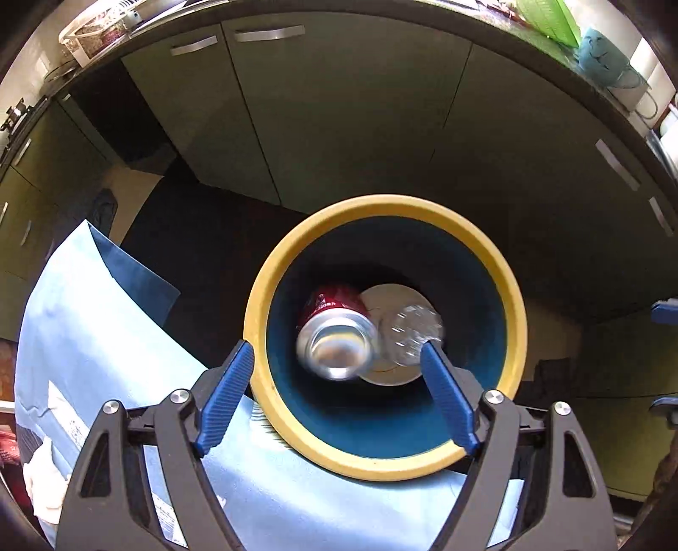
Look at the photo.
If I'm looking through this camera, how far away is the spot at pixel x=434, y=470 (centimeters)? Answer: about 14.7 centimeters
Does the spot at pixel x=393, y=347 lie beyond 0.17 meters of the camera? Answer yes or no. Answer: yes
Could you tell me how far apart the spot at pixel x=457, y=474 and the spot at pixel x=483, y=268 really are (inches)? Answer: about 7.8 inches
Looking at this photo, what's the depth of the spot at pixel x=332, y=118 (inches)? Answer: about 16.9 inches
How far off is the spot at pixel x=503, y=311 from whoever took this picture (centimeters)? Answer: about 19.7 centimeters
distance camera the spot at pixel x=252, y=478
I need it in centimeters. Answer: about 11.5 centimeters
